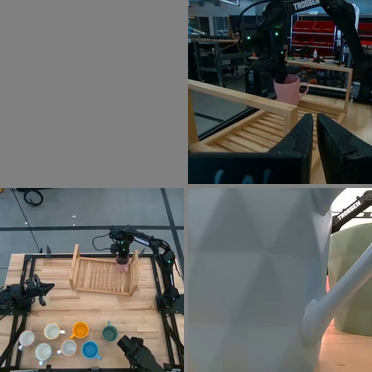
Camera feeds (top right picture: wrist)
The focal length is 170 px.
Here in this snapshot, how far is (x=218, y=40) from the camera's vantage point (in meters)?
3.321

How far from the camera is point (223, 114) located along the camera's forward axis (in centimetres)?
240.6

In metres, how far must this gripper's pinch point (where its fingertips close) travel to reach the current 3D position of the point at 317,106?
0.488

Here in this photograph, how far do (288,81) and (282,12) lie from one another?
20.8 cm

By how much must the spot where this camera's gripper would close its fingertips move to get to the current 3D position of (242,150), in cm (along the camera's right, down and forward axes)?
(-10.7, 11.1, 27.3)

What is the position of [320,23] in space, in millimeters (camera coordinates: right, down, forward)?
(854, -1445, 3430)

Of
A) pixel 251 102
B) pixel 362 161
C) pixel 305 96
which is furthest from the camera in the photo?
pixel 305 96

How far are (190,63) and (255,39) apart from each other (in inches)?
147.29

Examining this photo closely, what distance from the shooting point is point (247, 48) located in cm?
49.9

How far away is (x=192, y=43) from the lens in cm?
364.0

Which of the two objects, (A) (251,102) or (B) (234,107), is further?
(B) (234,107)

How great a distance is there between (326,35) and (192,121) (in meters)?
3.544

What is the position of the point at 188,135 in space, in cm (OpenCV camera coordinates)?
(-17.5, 8.4, 34.3)

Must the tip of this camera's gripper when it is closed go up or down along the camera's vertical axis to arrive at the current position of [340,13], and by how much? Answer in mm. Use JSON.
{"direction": "up", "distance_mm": 283}

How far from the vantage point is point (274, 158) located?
3.6 cm

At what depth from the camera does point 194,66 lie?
148.79 inches

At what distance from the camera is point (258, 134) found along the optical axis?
44.8 centimetres

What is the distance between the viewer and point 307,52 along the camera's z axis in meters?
3.401

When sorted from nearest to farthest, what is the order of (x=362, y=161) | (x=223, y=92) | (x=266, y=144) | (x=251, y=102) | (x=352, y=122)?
(x=362, y=161)
(x=251, y=102)
(x=223, y=92)
(x=266, y=144)
(x=352, y=122)

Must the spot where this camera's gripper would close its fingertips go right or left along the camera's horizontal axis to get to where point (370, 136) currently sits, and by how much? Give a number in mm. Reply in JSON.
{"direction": "right", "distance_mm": 228}

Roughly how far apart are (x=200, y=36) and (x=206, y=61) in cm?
59.1

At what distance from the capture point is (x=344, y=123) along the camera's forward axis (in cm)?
50.1

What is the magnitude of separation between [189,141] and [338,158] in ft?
1.175

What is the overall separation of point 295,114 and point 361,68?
0.531 meters

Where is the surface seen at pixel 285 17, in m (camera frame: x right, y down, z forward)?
(0.019, -0.217, 0.486)

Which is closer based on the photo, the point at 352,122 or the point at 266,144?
the point at 266,144

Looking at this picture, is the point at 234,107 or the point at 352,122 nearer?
the point at 352,122
